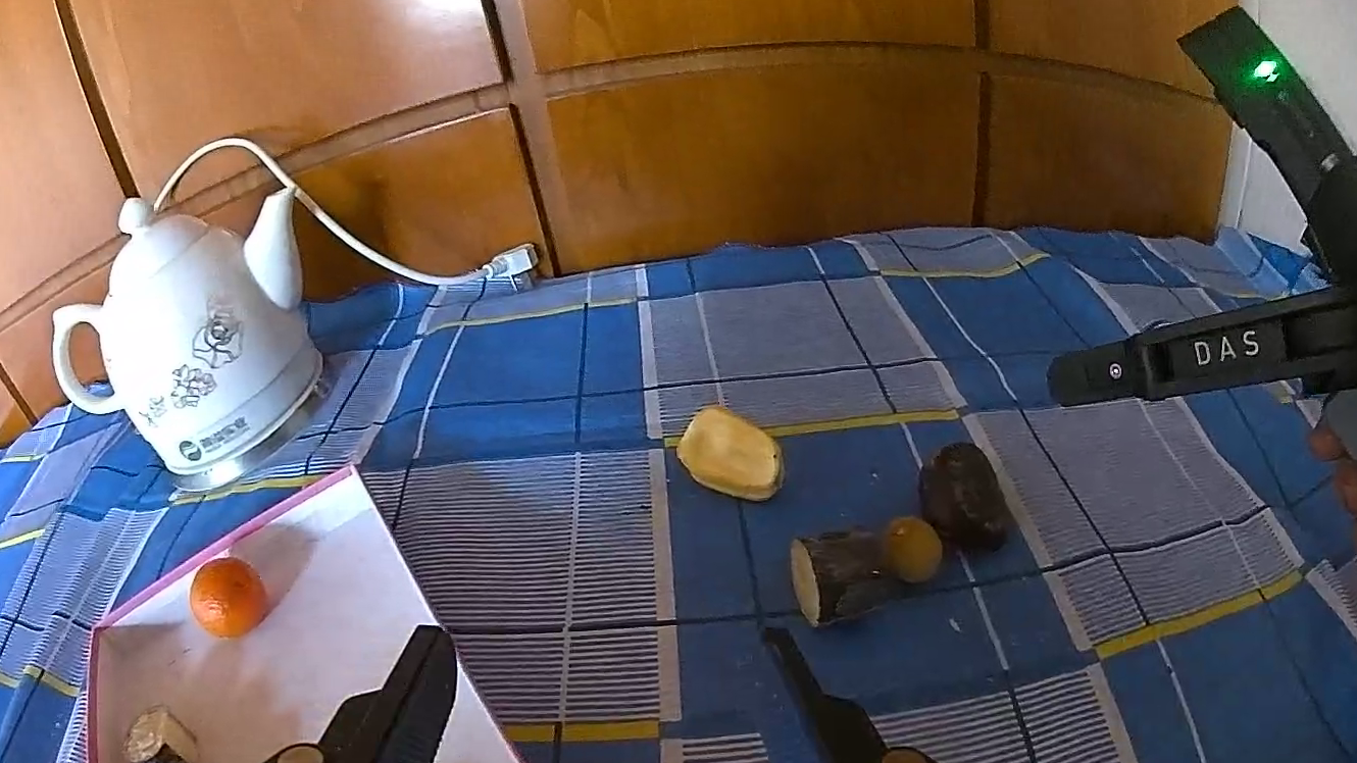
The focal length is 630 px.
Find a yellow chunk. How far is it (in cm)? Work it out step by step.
Position in the image: (730, 454)
Endpoints: (684, 431), (782, 483)
Size in the image = sqrt((782 - 684)**2 + (483 - 431)**2) = 111 px
Actual size ~ 5.0 cm
Distance = focal length * actual size / size in the image = 630 * 5.0 / 111 = 28.4 cm
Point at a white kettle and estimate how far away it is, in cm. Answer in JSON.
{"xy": [197, 355], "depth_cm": 32.5}
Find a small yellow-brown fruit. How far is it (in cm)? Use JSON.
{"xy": [913, 549], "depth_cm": 22.6}
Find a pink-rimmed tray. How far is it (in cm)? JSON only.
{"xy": [336, 613], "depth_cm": 26.9}
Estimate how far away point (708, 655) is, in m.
0.231
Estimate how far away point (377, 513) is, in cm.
27.3
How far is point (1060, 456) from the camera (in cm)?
26.3
